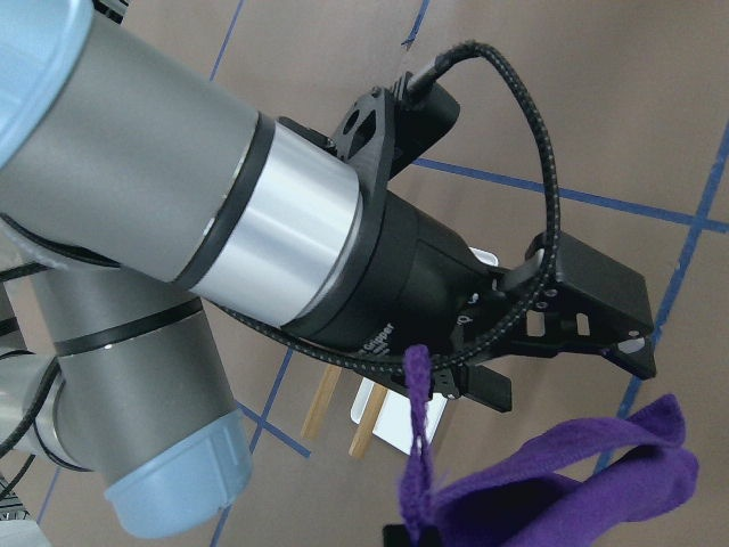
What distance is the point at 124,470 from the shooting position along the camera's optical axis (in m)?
0.25

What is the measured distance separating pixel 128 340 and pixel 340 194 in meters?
0.13

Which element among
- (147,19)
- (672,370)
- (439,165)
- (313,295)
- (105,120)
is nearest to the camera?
(105,120)

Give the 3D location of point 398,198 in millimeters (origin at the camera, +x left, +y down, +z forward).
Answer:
(-14, -31, 224)

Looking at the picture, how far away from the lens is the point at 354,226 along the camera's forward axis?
0.20 metres

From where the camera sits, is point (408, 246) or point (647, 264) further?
point (647, 264)

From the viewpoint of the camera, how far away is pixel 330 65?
0.80 metres

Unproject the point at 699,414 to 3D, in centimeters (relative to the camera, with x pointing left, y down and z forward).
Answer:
(-29.2, 12.5, 46.0)

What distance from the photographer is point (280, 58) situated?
2.834 feet

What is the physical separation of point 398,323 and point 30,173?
5.57 inches

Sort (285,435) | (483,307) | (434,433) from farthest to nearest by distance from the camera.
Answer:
1. (285,435)
2. (434,433)
3. (483,307)

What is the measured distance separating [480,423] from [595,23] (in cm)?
45.9

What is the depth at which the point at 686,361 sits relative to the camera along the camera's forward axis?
47.3cm

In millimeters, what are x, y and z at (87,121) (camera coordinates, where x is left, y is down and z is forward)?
(87, -47, 163)

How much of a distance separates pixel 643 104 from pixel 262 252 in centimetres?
50.1

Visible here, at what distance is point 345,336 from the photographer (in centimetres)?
22.0

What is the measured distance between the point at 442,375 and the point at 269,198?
13.7 cm

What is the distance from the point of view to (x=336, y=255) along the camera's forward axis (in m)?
0.20

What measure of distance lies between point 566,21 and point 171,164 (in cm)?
57.8

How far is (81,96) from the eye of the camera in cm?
16.2

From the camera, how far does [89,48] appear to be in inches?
6.46

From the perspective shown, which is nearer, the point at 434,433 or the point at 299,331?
the point at 299,331

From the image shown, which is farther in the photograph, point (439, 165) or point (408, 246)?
point (439, 165)
